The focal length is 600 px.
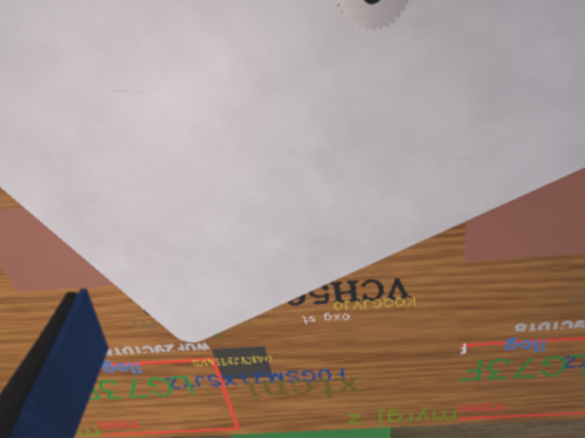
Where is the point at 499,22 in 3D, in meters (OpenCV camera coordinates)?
(0.124, -0.118, 0.354)

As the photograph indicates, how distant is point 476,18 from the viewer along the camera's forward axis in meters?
0.354

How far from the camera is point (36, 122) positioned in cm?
42.1

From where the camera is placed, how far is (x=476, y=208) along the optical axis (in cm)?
43.7

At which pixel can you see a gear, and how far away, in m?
[374,2], 0.334 m

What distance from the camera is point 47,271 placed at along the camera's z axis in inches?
20.12

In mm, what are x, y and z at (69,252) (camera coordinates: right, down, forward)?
(-180, 28, 496)

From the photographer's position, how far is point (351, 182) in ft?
1.415

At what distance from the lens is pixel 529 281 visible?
480 mm

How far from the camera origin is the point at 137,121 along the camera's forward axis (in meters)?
0.414

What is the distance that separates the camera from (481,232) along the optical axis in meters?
0.453
